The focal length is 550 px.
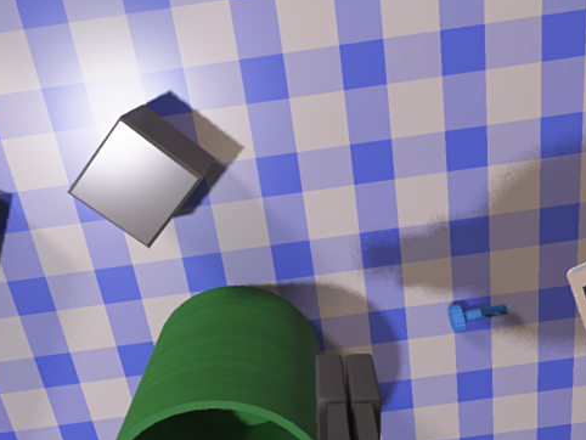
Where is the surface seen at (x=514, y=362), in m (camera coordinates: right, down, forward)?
(0.108, 0.069, 0.264)

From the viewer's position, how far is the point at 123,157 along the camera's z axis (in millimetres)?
193

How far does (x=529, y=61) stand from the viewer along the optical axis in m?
0.218

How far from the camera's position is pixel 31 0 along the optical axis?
0.209 m

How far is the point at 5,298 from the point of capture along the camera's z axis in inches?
9.81

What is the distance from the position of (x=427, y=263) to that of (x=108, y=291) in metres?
0.144

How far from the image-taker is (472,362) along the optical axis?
0.263m

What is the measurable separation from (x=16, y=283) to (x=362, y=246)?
0.156m

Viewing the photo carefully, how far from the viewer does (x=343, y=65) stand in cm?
21.8

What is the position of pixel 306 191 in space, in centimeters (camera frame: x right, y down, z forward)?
(0.6, -1.2, 23.5)

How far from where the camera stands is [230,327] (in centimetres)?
21.3

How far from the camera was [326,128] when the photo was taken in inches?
8.89
